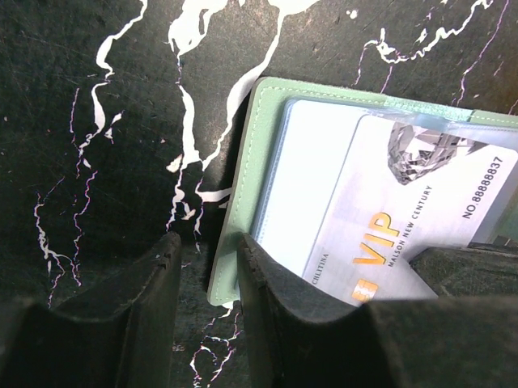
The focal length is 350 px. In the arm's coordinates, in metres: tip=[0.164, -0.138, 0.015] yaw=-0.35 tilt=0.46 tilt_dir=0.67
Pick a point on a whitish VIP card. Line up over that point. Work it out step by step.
Whitish VIP card: pixel (422, 177)
Going straight down, the gripper lands at: (205, 234)
Offset right in the image ≈ 0.086 m
Offset up in the image ≈ 0.026 m
Image right, in the arm's axes = (cos(yaw), sin(yaw)) = (cos(-0.35), sin(-0.35)) = (0.939, -0.343)
Image up, in the arm's axes = (-sin(yaw), cos(yaw)) = (0.343, 0.939)
Move = offset right * image right + offset up * image up = 0.086 * (0.939, -0.343) + 0.026 * (0.343, 0.939) = (0.090, -0.005) m
Goal = tip + move = (0.164, -0.138) + (0.090, -0.005) = (0.254, -0.143) m
Distance to move = sqrt(0.090^2 + (-0.005)^2) = 0.090 m
Lined up before the move (within 0.02 m)? 0.090 >= 0.02, so no
